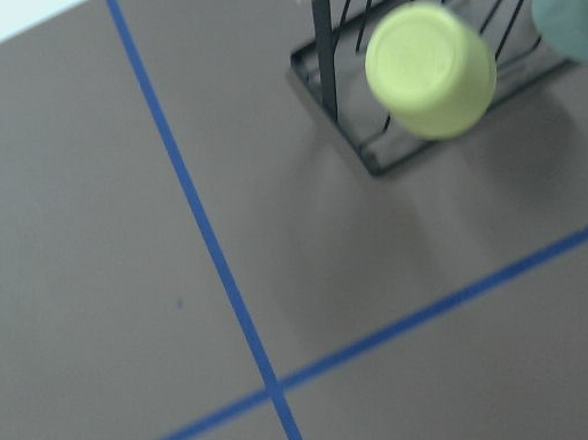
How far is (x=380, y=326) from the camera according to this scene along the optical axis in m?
0.435

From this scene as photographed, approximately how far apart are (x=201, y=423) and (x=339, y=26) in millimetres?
371

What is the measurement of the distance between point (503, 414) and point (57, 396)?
35.6 centimetres

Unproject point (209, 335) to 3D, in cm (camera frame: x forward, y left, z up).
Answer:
(44.5, 7.0, -9.7)

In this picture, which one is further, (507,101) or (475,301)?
(507,101)

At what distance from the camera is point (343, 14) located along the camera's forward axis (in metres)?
0.498

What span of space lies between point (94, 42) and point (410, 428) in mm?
470

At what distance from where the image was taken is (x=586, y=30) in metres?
0.359

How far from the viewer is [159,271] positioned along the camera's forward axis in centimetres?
46.4

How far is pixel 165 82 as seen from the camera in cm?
52.0

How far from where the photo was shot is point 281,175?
482 mm

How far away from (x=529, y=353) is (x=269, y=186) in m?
0.251

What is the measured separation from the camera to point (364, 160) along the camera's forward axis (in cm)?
47.7

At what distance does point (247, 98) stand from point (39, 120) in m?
0.210

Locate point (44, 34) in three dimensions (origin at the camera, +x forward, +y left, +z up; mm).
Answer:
(548, 264, 196)

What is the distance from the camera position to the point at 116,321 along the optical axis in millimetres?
455

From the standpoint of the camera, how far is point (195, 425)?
16.75 inches

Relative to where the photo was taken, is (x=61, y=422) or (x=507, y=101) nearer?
(x=61, y=422)

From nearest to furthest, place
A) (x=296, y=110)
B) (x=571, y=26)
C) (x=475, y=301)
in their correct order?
(x=571, y=26), (x=475, y=301), (x=296, y=110)

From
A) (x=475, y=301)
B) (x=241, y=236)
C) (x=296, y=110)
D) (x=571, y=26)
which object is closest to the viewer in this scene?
(x=571, y=26)

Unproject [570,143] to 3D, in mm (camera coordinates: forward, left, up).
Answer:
(465, -239, 67)

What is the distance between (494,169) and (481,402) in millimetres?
193

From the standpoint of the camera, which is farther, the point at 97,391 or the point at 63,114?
the point at 63,114
